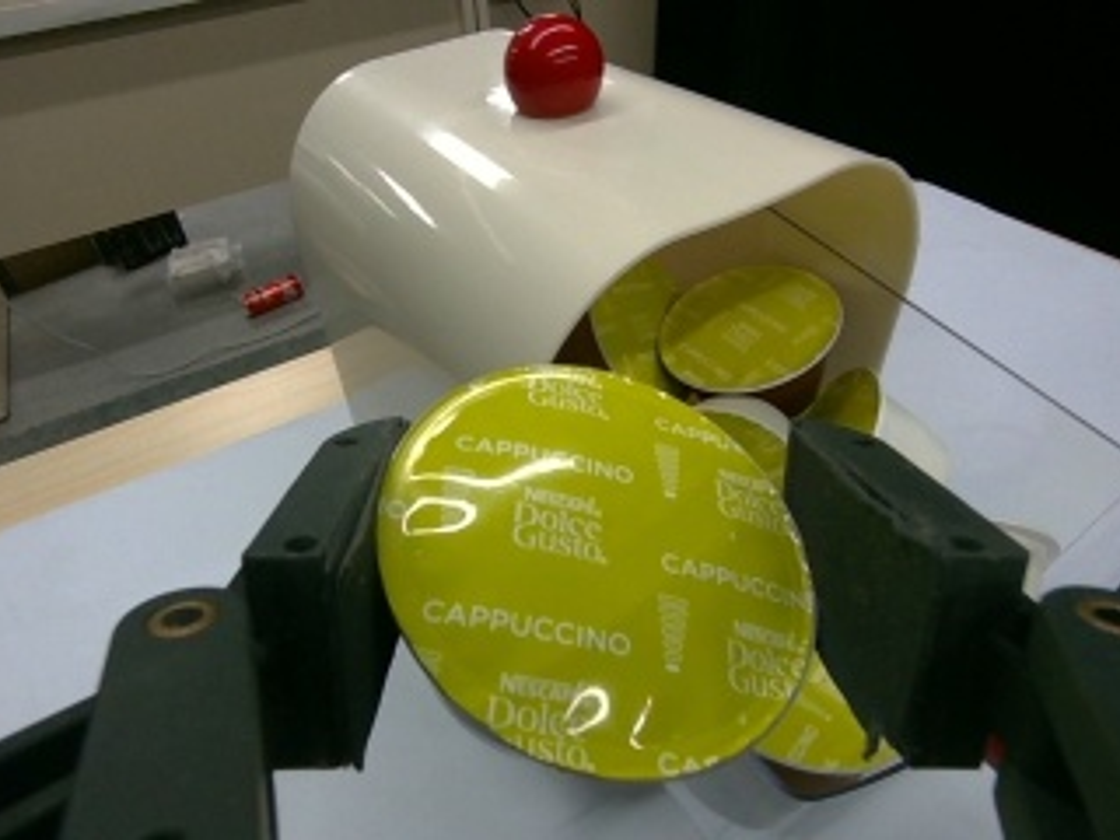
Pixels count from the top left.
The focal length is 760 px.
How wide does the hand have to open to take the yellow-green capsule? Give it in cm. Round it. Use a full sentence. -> From the image, the width of the yellow-green capsule is estimated at 5cm.
